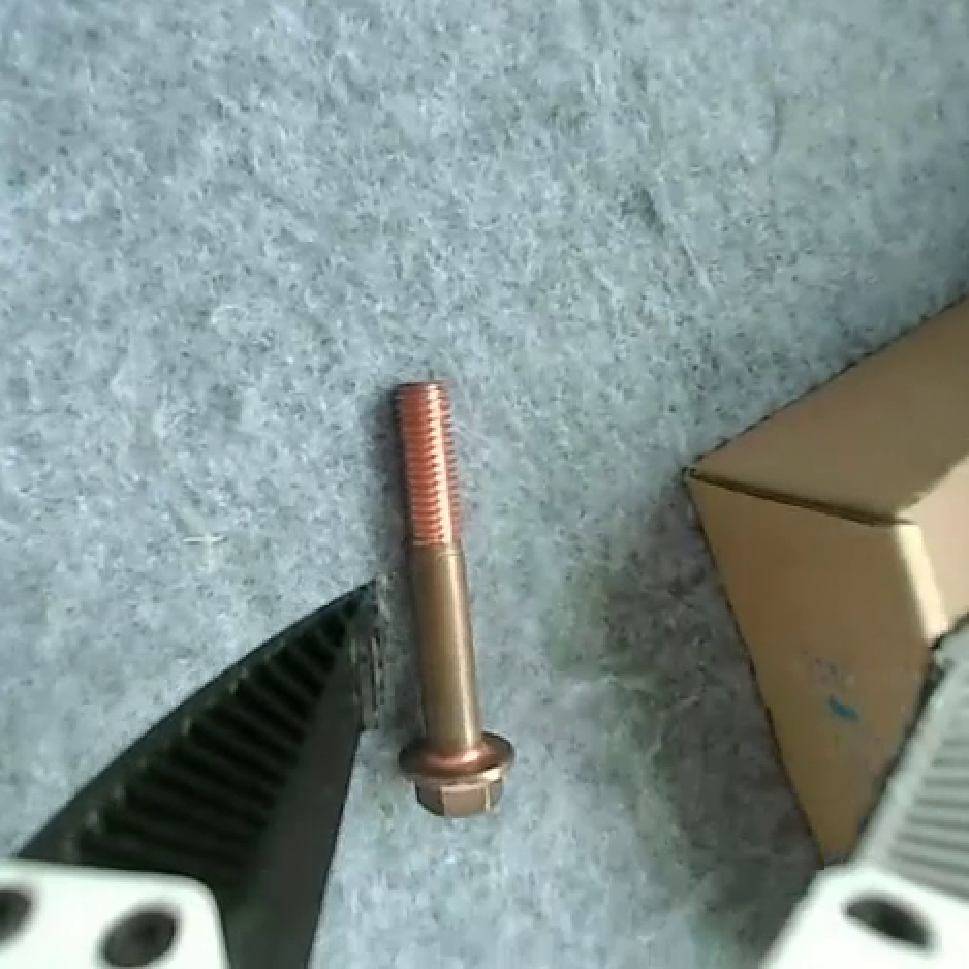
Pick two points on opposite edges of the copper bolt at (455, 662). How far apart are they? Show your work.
Actual size ~ 6.1 cm
Endpoints: (454, 459), (456, 814)
Apparent size = sqrt((456 - 454)**2 + (814 - 459)**2) = 355 px
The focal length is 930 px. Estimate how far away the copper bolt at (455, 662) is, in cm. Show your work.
Distance from the camera = focal length * actual size / apparent size = 930 * 6.1 / 355 = 16.0 cm
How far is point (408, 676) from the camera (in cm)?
16.7
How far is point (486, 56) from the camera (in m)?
0.158
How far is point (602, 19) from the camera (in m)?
0.166
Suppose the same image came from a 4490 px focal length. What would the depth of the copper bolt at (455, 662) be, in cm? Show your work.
Distance from the camera = focal length * actual size / apparent size = 4490 * 6.1 / 355 = 77.2 cm
